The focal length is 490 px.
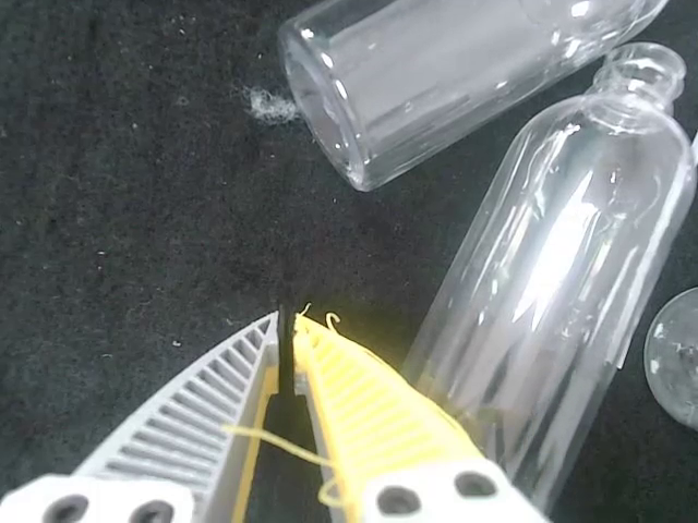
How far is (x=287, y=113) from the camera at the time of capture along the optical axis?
14.8 cm

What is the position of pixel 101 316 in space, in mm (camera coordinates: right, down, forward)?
(-68, 18, 143)

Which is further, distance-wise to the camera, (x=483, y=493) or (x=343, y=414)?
(x=343, y=414)

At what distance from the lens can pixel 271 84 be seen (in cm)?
14.9

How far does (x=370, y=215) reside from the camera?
147mm

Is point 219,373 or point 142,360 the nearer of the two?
point 219,373

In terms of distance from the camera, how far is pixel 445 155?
149mm

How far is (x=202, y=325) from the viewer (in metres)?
0.144

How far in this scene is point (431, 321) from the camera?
0.144m

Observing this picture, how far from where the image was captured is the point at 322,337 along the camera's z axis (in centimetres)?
12.4

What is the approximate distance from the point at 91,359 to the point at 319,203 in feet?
0.261

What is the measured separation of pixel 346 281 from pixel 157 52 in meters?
0.089

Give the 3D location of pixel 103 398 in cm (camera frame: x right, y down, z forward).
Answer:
(-6.7, 4.1, 14.2)

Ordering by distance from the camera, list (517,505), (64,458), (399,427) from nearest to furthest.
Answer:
(517,505)
(399,427)
(64,458)

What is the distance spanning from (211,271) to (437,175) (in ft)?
0.240

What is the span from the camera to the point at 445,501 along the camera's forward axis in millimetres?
69

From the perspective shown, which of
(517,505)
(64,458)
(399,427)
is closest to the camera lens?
(517,505)

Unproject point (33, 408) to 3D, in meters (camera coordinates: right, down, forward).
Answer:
(-0.087, 0.044, 0.142)

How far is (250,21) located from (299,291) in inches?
3.26

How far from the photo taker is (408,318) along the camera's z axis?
14.6 centimetres

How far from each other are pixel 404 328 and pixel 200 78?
0.315ft

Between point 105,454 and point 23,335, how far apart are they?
8.2cm

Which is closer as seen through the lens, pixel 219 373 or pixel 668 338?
pixel 219 373
